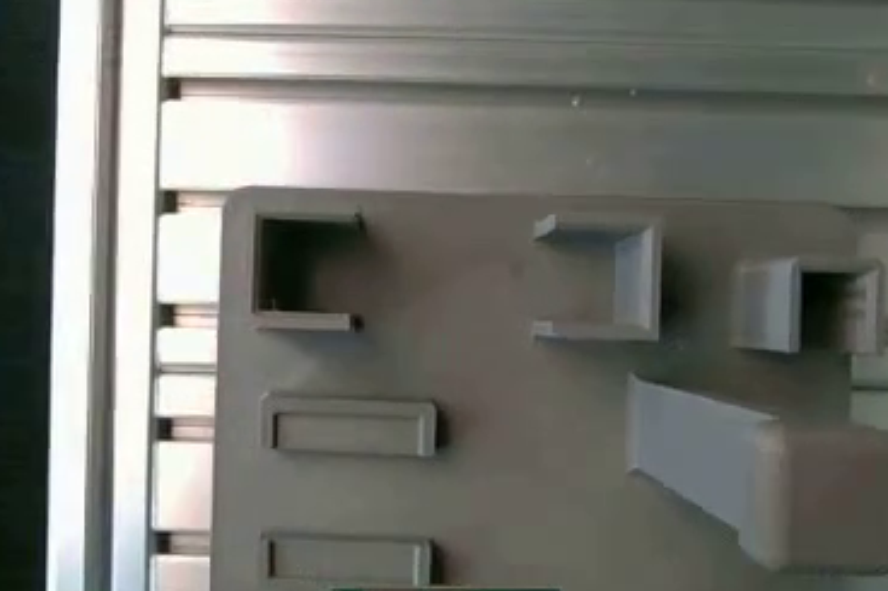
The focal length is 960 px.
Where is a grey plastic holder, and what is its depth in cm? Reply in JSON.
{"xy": [809, 493], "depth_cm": 18.8}
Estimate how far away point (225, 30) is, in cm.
33.7
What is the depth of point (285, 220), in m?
0.297
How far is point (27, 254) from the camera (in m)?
1.190
